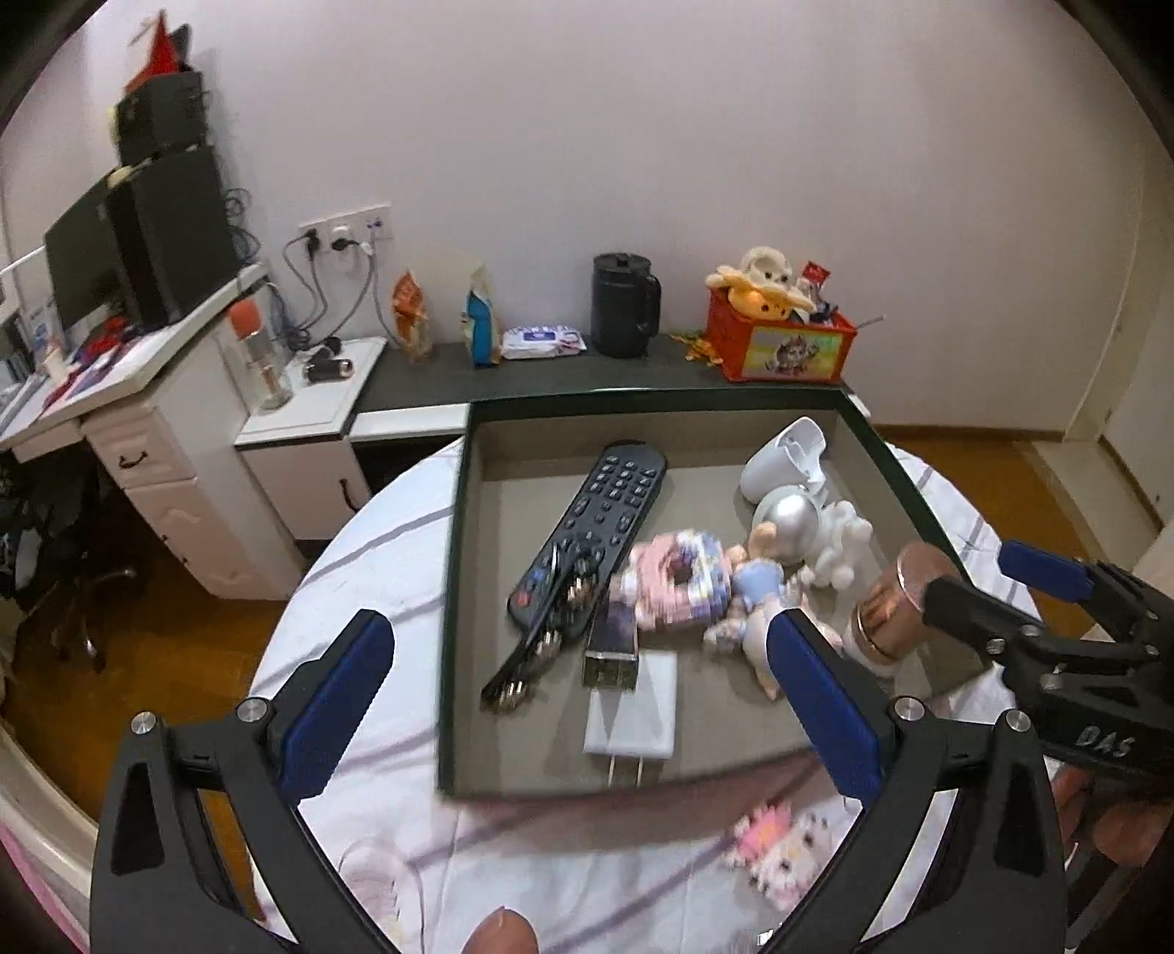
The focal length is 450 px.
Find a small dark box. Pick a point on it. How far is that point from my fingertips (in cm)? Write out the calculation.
Where the fingertips would meet: at (575, 601), depth ≈ 13.1 cm
Small dark box: at (613, 643), depth ≈ 19.1 cm
Ahead = object depth − fingertip depth = 19.1 − 13.1 = 6.0 cm
Right of the fingertips ≈ 1.7 cm
Down from the fingertips ≈ 3.6 cm
Straight-line distance = √(ahead² + right² + down²) = √(6.0² + 1.7² + 3.6²) = 7.2 cm
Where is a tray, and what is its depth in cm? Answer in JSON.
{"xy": [457, 588], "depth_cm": 20.7}
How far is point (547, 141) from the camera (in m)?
0.778
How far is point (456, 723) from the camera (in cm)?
16.3
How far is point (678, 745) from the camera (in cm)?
18.7
